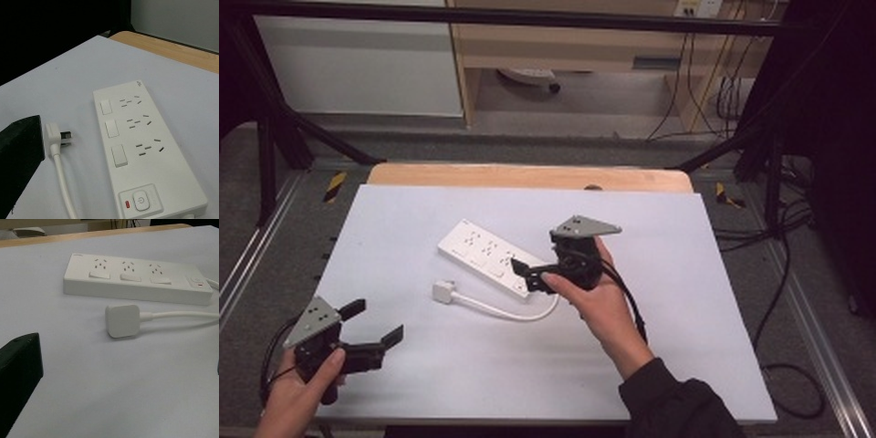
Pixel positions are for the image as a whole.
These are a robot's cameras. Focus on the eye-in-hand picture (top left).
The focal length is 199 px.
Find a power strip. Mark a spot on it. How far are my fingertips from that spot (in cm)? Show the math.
Where the fingertips would meet: pixel (131, 120), depth ≈ 11.2 cm
Power strip: pixel (148, 154), depth ≈ 22.7 cm
Ahead = object depth - fingertip depth = 22.7 - 11.2 = 11.5 cm
Right of the fingertips ≈ 2.9 cm
Down from the fingertips ≈ 4.5 cm
Distance = √(ahead² + right² + down²) = √(11.5² + 2.9² + 4.5²) = 12.7 cm
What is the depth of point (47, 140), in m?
0.26
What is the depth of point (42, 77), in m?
0.43
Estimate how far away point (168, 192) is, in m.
0.19
